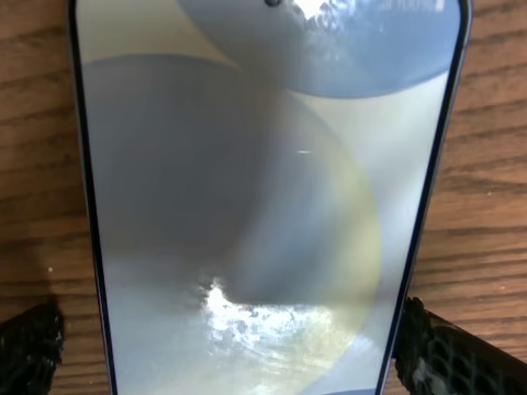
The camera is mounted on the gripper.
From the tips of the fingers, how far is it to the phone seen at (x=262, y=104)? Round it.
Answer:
About 2 inches
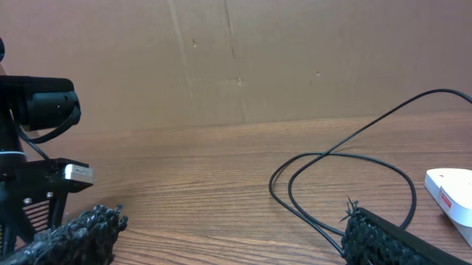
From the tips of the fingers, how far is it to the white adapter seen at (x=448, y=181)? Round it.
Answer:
About 13 inches
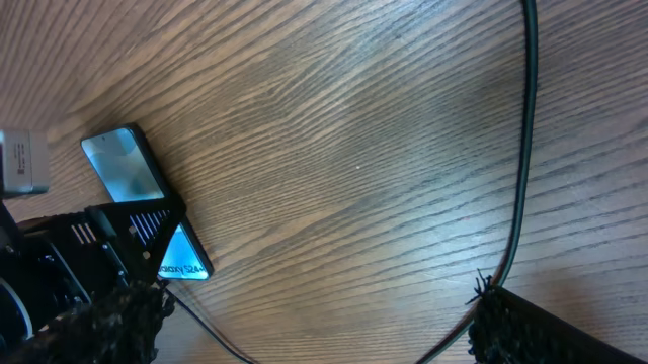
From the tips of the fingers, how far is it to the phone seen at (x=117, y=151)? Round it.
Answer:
About 10 inches
